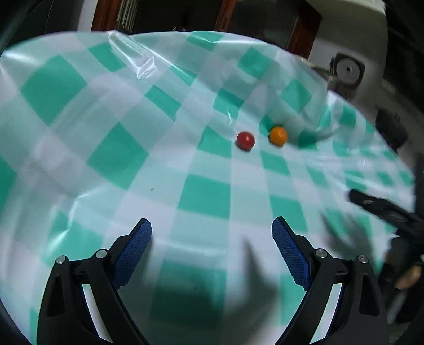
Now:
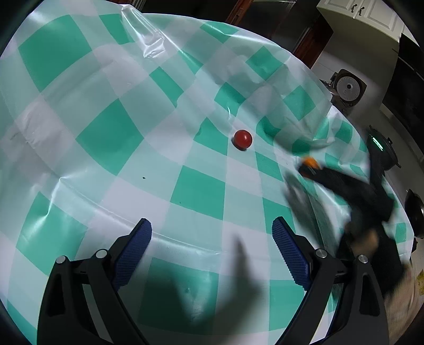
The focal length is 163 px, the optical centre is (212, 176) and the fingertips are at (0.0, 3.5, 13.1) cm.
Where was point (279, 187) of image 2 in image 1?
[287, 182]
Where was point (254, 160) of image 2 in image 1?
[259, 159]
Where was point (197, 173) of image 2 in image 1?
[202, 179]
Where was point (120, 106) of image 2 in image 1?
[122, 128]
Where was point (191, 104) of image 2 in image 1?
[190, 116]
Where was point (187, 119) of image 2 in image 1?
[188, 130]
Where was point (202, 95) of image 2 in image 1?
[200, 104]
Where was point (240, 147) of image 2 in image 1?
[243, 148]
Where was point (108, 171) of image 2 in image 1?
[119, 187]
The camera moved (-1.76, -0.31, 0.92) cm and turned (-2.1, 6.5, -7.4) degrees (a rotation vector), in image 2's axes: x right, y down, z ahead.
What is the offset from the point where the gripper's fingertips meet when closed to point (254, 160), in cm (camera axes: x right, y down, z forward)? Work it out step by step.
Match in image 1: (259, 159)
Lens distortion: small
With the camera's turn undone = (259, 159) rotated by (2.1, -6.5, 7.4) degrees = (242, 158)
Parallax in x = 242 - 254 = -12 px
Pixels from centre = 242 - 212 = 30 px
Depth = (focal length · move right - pixels from centre · move ahead) / parallax = (163 · (-1.76) - 30 · 0.92) / (-12) = (-286.88 - 27.6) / (-12) = -314.48 / (-12) = 26.2 cm
Right of the camera = (x - centre x) · depth / focal length = (254 - 212) · 26.2 / 163 = 6.8 cm
Down from the camera = (y - centre y) · depth / focal length = (160 - 176) · 26.2 / 163 = -2.6 cm
From the fingertips = (right, down, depth) - fingertips = (6.8, -2.6, 26.2) - (0.0, 3.5, 13.1) = (6.8, -6.1, 13.1) cm
Is that point where the fingertips would close? no
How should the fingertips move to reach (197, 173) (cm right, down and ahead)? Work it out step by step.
Match in image 1: (202, 179)
Lens distortion: small
With the camera's turn undone = (202, 179) rotated by (2.1, -6.5, 7.4) degrees = (183, 170)
Parallax in x = 183 - 197 = -14 px
Pixels from centre = 183 - 212 = -29 px
Depth = (focal length · move right - pixels from centre · move ahead) / parallax = (163 · (-1.76) - (-29) · 0.92) / (-14) = (-286.88 - (-26.68)) / (-14) = -260.2 / (-14) = 18.6 cm
Right of the camera = (x - centre x) · depth / focal length = (197 - 212) · 18.6 / 163 = -1.7 cm
Down from the camera = (y - centre y) · depth / focal length = (173 - 176) · 18.6 / 163 = -0.3 cm
From the fingertips = (right, down, depth) - fingertips = (-1.7, -0.3, 18.6) - (0.0, 3.5, 13.1) = (-1.7, -3.8, 5.5) cm
Is that point where the fingertips would close? no
